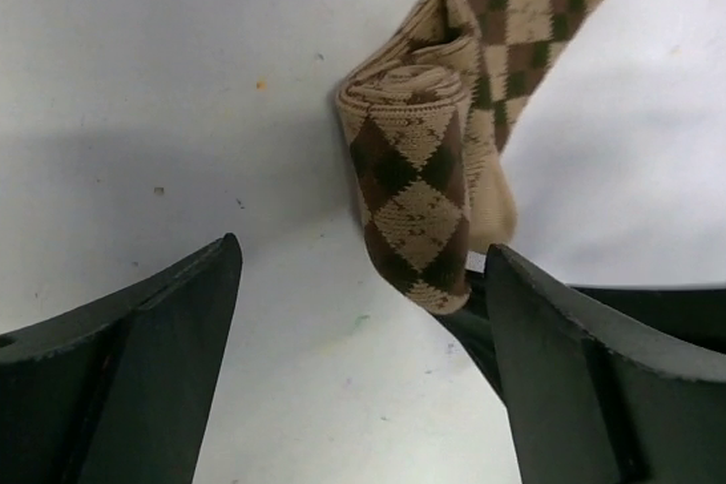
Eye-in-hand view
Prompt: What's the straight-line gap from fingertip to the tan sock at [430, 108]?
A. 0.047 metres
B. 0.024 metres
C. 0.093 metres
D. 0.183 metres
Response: A

